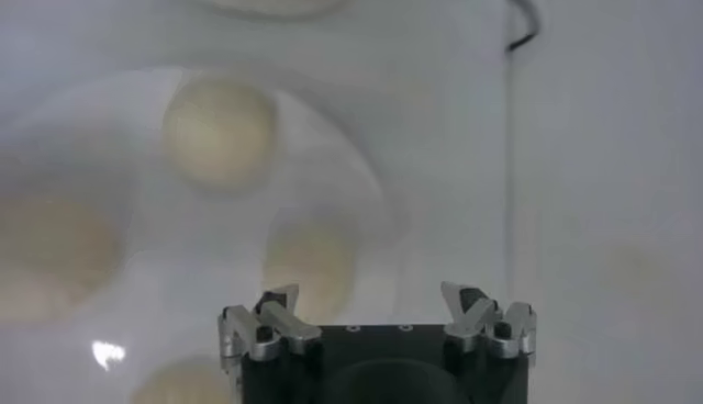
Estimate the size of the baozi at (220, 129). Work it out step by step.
True span ≈ 9.6 cm
Edge pixels: (200, 183), (238, 83)
Span in pixels = √((238 - 200)² + (183 - 83)²) = 107 px
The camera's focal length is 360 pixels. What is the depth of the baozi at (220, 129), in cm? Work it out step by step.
Depth = focal length · true span / span in pixels = 360 · 9.6 / 107 = 32.3 cm
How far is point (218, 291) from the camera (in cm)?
29.9
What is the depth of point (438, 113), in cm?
41.6
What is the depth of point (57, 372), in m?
0.251
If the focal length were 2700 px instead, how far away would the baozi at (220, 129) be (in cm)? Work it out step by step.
Depth = focal length · true span / span in pixels = 2700 · 9.6 / 107 = 242.2 cm
